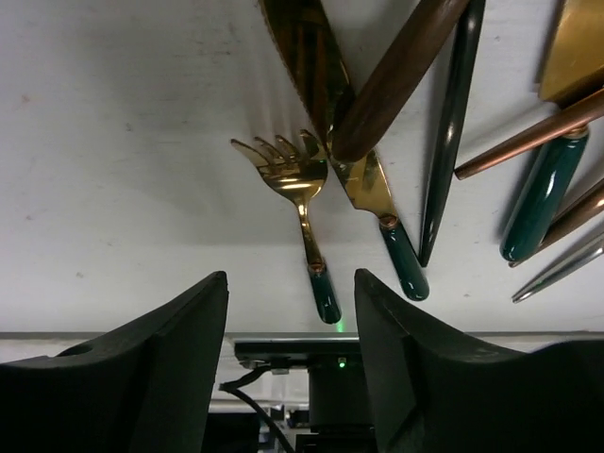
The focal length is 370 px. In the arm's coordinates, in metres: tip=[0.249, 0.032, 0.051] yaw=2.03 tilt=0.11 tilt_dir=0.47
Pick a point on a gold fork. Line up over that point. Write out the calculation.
Gold fork: at (294, 174)
Spot straight below the gripper: (291, 219)
Offset right in the image ~ 0.003 m
Offset up in the image ~ 0.037 m
Image right, in the arm's axes = (cos(yaw), sin(yaw)) = (cos(2.03), sin(2.03)) = (-0.443, 0.896)
Image up, in the arm's axes = (-sin(yaw), cos(yaw)) = (-0.896, -0.443)
Move = offset right * image right + offset up * image up = 0.003 * (-0.443, 0.896) + 0.037 * (-0.896, -0.443) = (-0.034, -0.014) m
New position = tip + move = (0.249, 0.032) + (-0.034, -0.014) = (0.215, 0.018) m
Distance to move = sqrt((-0.034)**2 + (-0.014)**2) = 0.037 m
Lined up before moving (within 0.02 m)? 0.037 >= 0.02, so no
